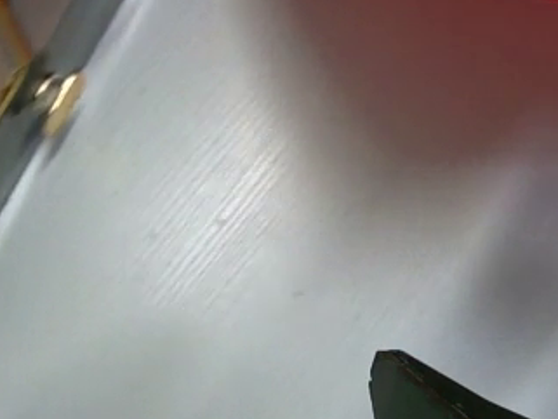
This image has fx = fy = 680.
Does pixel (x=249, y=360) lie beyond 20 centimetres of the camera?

Yes.

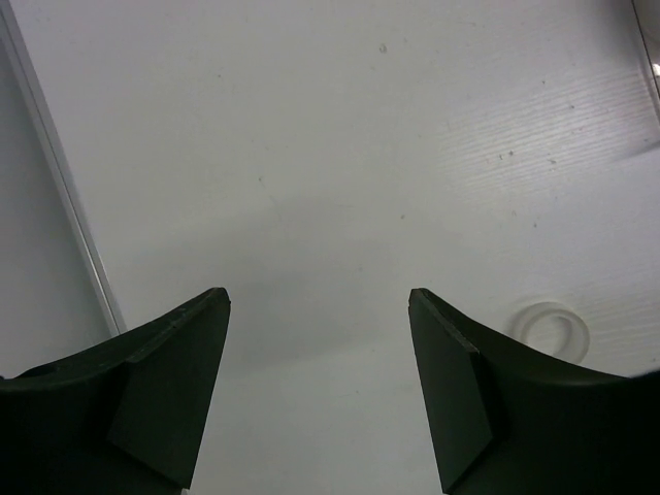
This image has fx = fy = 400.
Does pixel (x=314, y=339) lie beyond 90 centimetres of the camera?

No.

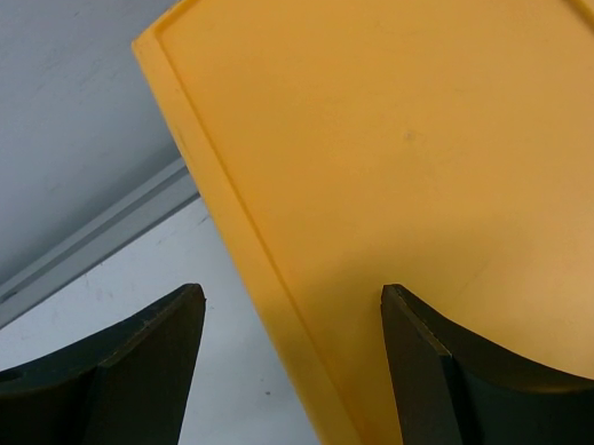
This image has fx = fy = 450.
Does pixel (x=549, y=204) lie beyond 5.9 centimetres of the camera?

Yes.

